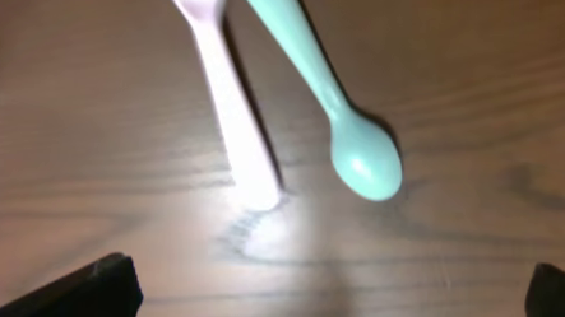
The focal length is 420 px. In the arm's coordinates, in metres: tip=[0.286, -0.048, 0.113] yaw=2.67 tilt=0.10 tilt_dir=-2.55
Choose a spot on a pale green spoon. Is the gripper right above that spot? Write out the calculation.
Pale green spoon: pixel (362, 148)
Spot straight below the gripper: (315, 125)
Gap right in the picture: about 0.024 m
Gap up in the picture: about -0.010 m
Picture right, in the arm's axes = (cos(yaw), sin(yaw)) = (cos(2.67), sin(2.67)) = (-0.891, 0.454)
Picture up, in the arm's axes = (-sin(yaw), cos(yaw)) = (-0.454, -0.891)
Move = gap right * picture right + gap up * picture up = 0.024 * (-0.891, 0.454) + (-0.010) * (-0.454, -0.891) = (-0.017, 0.020) m
Goal = tip + move = (0.286, -0.048) + (-0.017, 0.020) = (0.269, -0.028) m
Distance to move = sqrt((-0.017)^2 + 0.020^2) = 0.026 m
Lined up (within 0.02 m)? 0.026 >= 0.02, so no
